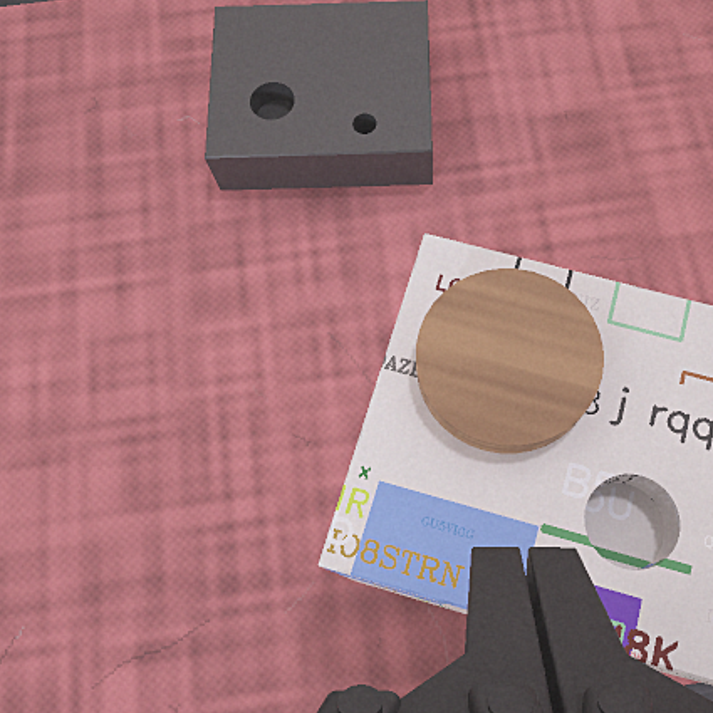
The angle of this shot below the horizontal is 69°.
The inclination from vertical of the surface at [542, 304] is 90°.
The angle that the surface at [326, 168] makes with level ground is 90°.
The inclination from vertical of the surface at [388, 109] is 90°.
